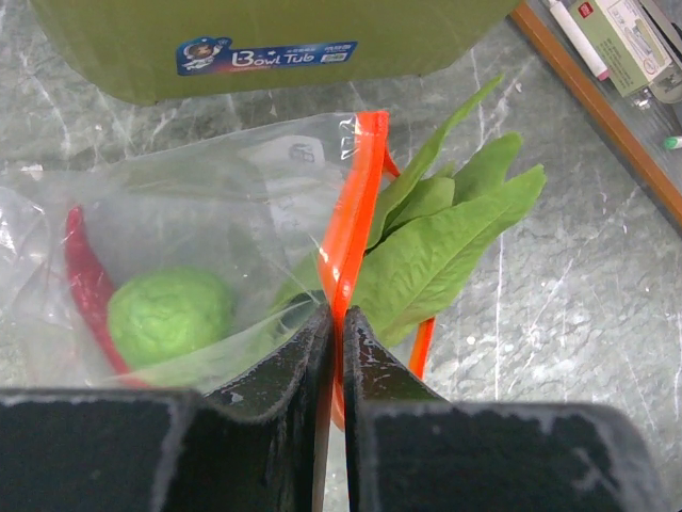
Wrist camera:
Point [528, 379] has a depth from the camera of 0.412 m.
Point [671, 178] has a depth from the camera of 0.500 m.
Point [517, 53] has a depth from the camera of 0.477 m.
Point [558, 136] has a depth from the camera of 0.474 m.
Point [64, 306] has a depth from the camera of 0.309 m.
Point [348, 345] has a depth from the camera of 0.106 m.
